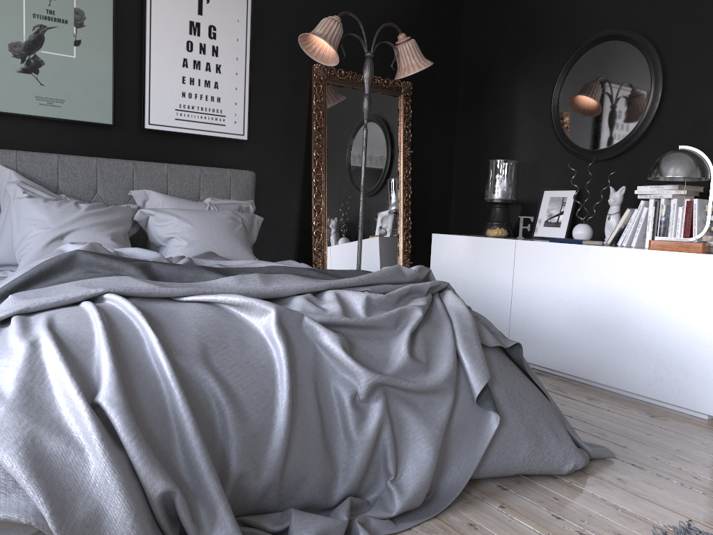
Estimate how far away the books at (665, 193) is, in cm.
384.7
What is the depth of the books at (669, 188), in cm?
386.0
